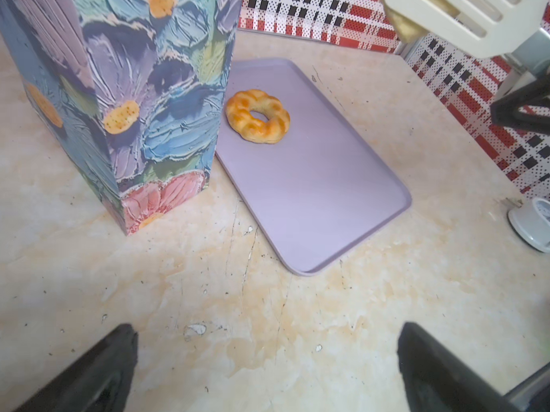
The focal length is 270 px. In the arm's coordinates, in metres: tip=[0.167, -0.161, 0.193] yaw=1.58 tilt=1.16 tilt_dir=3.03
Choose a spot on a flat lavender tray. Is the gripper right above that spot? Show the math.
Flat lavender tray: pixel (313, 199)
Where the gripper would land: (207, 389)
Gap right in the picture ≈ 0.125 m
Gap up in the picture ≈ 0.212 m
Picture right, in the arm's axes = (cos(yaw), sin(yaw)) = (cos(1.58), sin(1.58)) = (-0.009, 1.000)
Picture up, in the arm's axes = (-sin(yaw), cos(yaw)) = (-1.000, -0.009)
Move = gap right * picture right + gap up * picture up = 0.125 * (-0.009, 1.000) + 0.212 * (-1.000, -0.009) = (-0.213, 0.123) m
New position = tip + move = (0.167, -0.161) + (-0.213, 0.123) = (-0.046, -0.038) m
Distance to move = sqrt((-0.213)^2 + 0.123^2) = 0.246 m
Lined up (within 0.02 m)? 0.246 >= 0.02, so no
